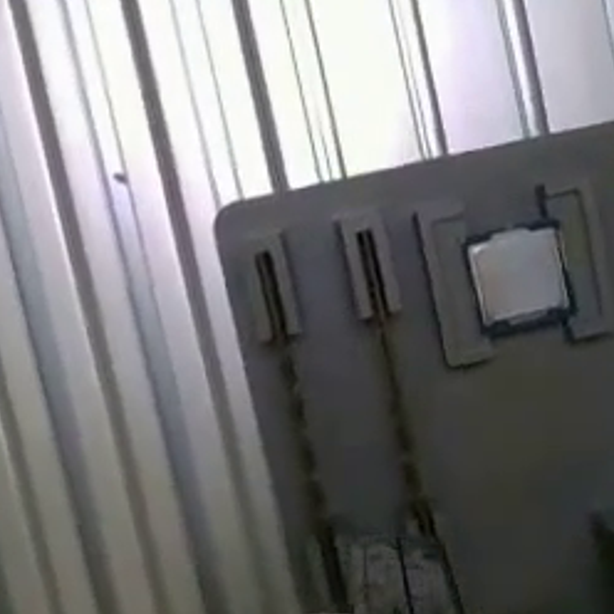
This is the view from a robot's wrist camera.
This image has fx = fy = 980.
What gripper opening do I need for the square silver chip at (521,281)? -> about 3.3 cm
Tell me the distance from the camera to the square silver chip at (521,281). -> about 35.3 cm
